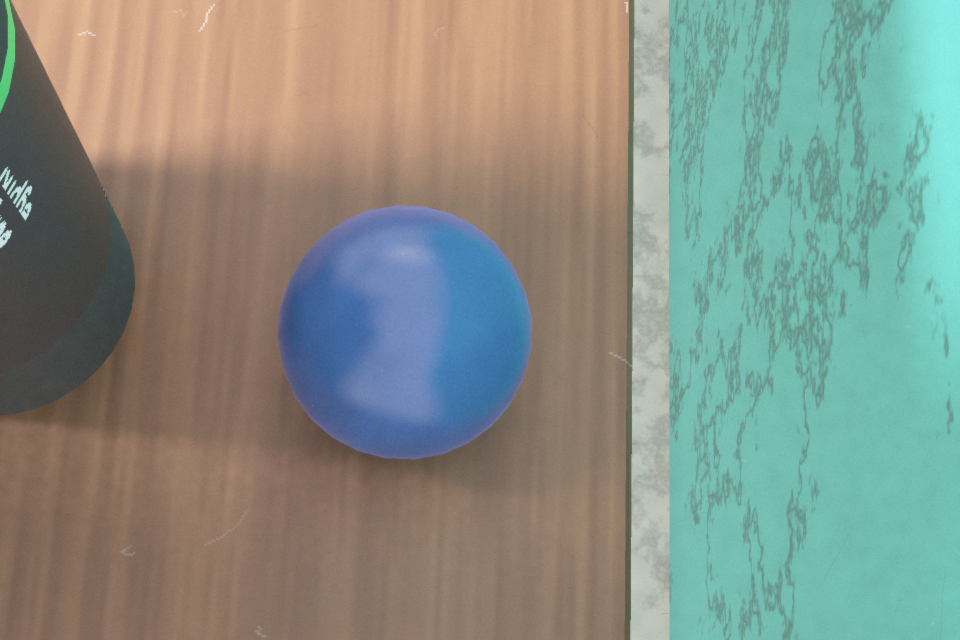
### Is the camera closer to the spot at (298,415) than to the ball at (404,332)? (yes/no)
no

### What is the distance between the camera and the spot at (264,308), in inches?
Its depth is about 17 inches.

### Tell me the distance from the camera to the spot at (608,499). [inches]
Roughly 16 inches.

### From the camera's point of view, which is nearer: the spot at (97,186) or the spot at (561,34)?
The spot at (97,186), I think.

### how far away is the spot at (197,639) from the camera in this shot
[inches]
Close to 16 inches.

### From the camera's point of view, is the spot at (42,388) more than 30 inches away? (yes/no)
no

### Distance, the spot at (42,388) to the spot at (298,415), in inches?
About 3 inches.

